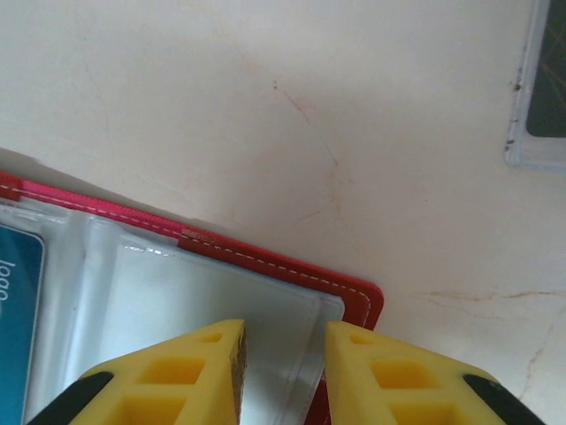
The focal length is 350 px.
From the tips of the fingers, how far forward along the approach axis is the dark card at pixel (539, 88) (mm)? Around 20 mm to go.
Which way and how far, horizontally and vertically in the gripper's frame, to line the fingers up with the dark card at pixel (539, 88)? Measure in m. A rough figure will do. Go 0.06 m right and 0.06 m up.
